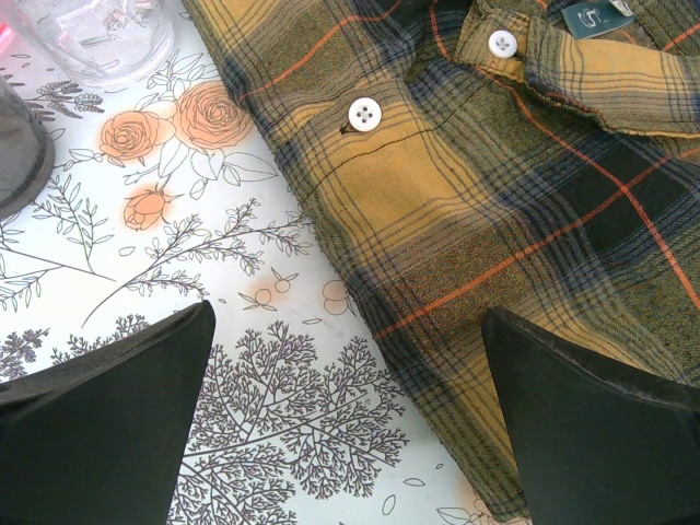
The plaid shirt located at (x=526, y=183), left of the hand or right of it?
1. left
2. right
2. right
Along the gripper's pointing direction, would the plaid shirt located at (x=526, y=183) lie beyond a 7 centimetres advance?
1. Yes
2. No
2. No
